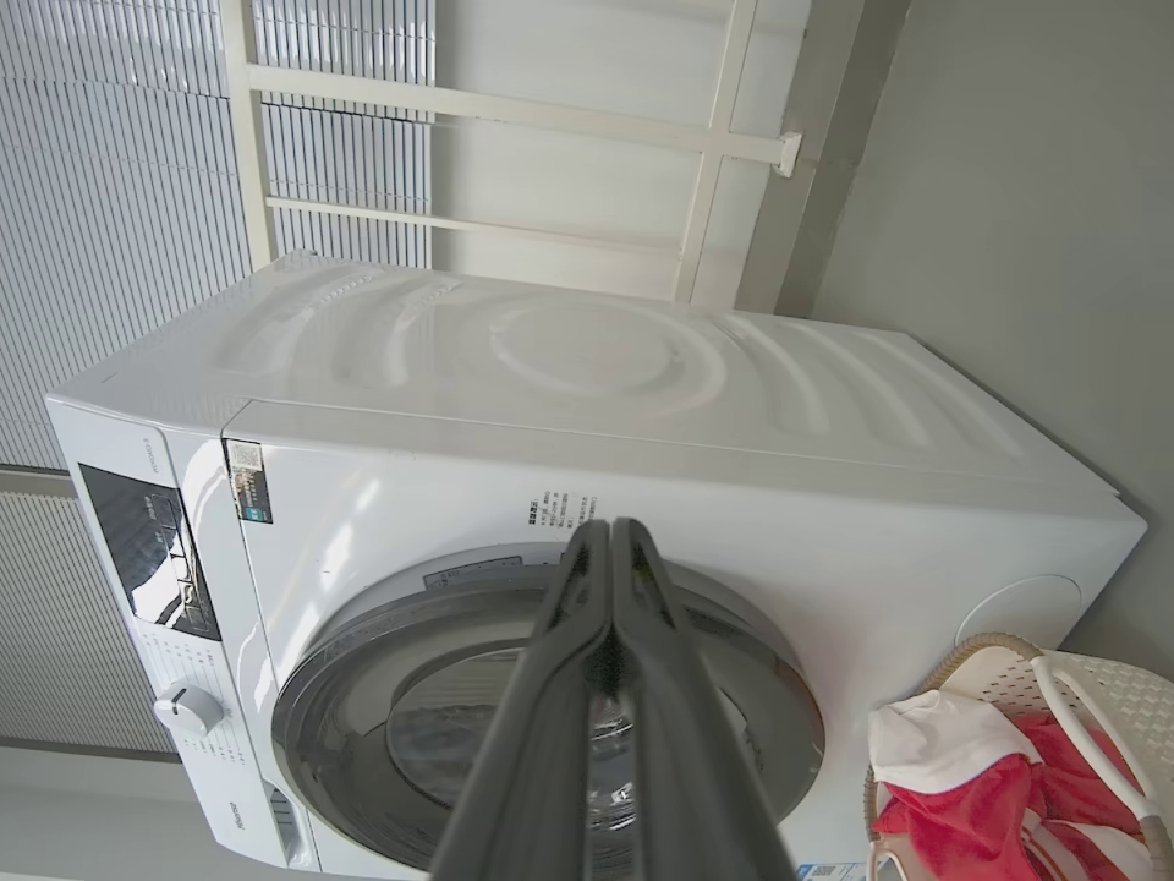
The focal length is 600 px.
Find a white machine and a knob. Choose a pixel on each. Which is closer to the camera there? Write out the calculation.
White machine: pixel (351, 448), depth ≈ 42.1 cm
Knob: pixel (187, 707), depth ≈ 55.3 cm
Comparison: 42.1 < 55.3
Answer: white machine
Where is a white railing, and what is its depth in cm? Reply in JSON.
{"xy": [709, 138], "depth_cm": 113.5}
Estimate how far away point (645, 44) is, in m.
1.116
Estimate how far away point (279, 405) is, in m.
0.450
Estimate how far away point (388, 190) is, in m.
1.229
